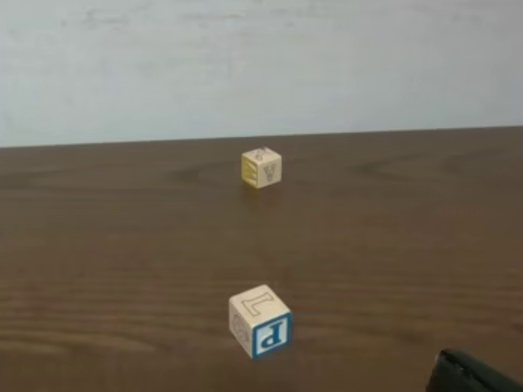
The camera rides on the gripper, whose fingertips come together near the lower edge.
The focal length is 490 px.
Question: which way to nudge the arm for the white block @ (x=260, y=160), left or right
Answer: right

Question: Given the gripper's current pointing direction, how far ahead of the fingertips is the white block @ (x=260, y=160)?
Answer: about 15.4 inches

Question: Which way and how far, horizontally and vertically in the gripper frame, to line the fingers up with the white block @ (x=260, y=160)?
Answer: right by 2.3 inches / down by 4.2 inches

